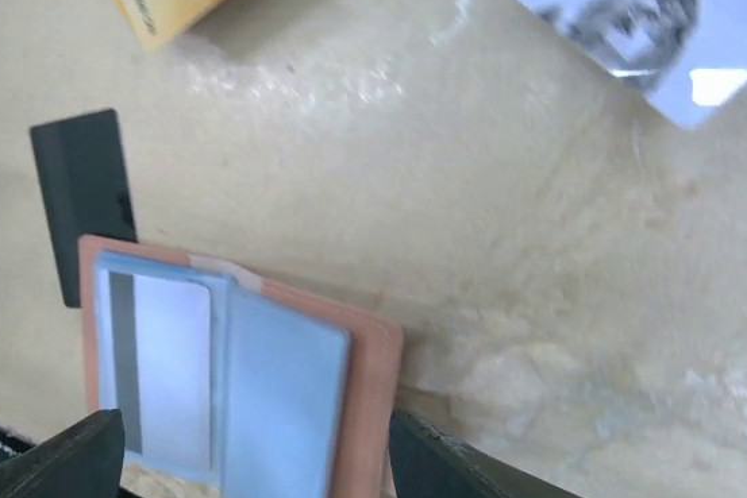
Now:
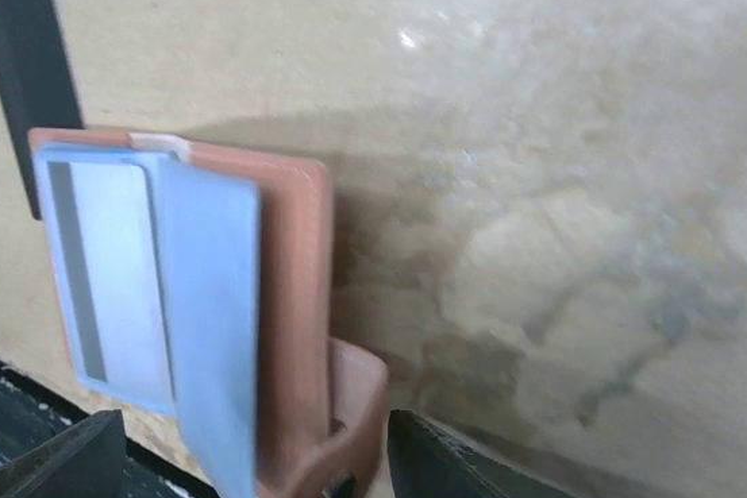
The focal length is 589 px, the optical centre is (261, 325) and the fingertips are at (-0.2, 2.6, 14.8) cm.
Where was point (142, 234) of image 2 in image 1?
[201, 341]
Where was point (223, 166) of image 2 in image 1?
[302, 307]
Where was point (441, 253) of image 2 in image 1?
[451, 372]
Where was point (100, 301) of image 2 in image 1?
[146, 391]
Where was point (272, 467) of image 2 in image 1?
out of view
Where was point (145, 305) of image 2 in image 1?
[195, 396]
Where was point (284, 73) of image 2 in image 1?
[337, 235]
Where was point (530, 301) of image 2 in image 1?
[515, 409]
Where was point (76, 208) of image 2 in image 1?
[134, 313]
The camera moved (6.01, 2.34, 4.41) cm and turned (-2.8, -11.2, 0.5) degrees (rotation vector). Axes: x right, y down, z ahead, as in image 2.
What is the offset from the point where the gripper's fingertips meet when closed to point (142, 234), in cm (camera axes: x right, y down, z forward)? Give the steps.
Match in image 1: (201, 341)
Lens distortion: small
With the camera's turn undone = (201, 341) rotated by (2.8, 11.2, -0.5) degrees = (317, 312)
Disparity in x = 317 − 142 = 175 px
Pixels from centre = 317 − 261 = 56 px
Depth = (focal length × move right − pixels from centre × move ahead) ÷ disparity = (589 × 6.01 − 56 × 4.41) ÷ 175 = (3539.89 − 246.96) ÷ 175 = 3292.93 ÷ 175 = 18.8 cm
Right of the camera = (x − centre x) × depth ÷ focal length = (142 − 261) × 18.8 ÷ 589 = -3.8 cm
Down from the camera = (y − centre y) × depth ÷ focal length = (234 − 325) × 18.8 ÷ 589 = -2.9 cm
Offset = (right, down, depth) − fingertips = (-3.8, -2.9, 18.8) − (-0.2, 2.6, 14.8) = (-3.6, -5.5, 4.0) cm
Is that point where the fingertips would close? no
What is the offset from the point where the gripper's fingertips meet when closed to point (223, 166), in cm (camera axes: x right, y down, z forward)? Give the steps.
Match in image 1: (302, 307)
Lens distortion: small
With the camera's turn undone = (302, 307) rotated by (2.8, 11.2, -0.5) degrees = (421, 276)
Disparity in x = 421 − 223 = 198 px
Pixels from centre = 421 − 261 = 160 px
Depth = (focal length × move right − pixels from centre × move ahead) ÷ disparity = (589 × 6.01 − 160 × 4.41) ÷ 198 = (3539.89 − 705.6) ÷ 198 = 2834.29 ÷ 198 = 14.3 cm
Right of the camera = (x − centre x) × depth ÷ focal length = (223 − 261) × 14.3 ÷ 589 = -0.9 cm
Down from the camera = (y − centre y) × depth ÷ focal length = (166 − 325) × 14.3 ÷ 589 = -3.9 cm
Offset = (right, down, depth) − fingertips = (-0.9, -3.9, 14.3) − (-0.2, 2.6, 14.8) = (-0.7, -6.5, -0.5) cm
Is that point where the fingertips would close? no
